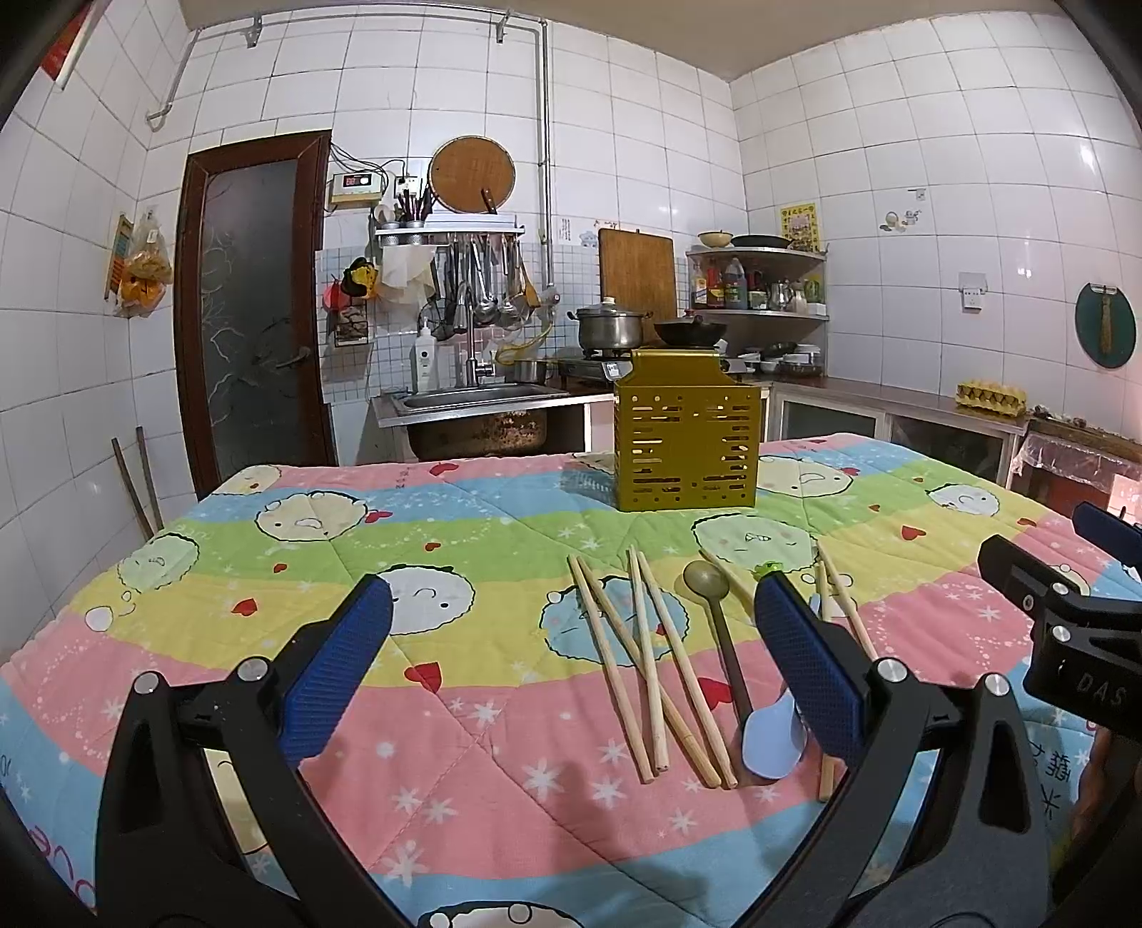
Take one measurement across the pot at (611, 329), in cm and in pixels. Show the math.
Actual span: about 26.0 cm
Edges: (578, 340), (643, 314)
Span in pixels = sqrt((643 - 578)^2 + (340 - 314)^2) = 70 px
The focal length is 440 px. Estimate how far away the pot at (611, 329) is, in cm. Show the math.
Distance = focal length * actual span / span in pixels = 440 * 26.0 / 70 = 163.4 cm
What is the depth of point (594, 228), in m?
1.828
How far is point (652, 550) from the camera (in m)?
0.359
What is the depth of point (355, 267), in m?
1.326
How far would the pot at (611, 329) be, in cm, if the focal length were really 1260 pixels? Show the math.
Distance = focal length * actual span / span in pixels = 1260 * 26.0 / 70 = 468.0 cm
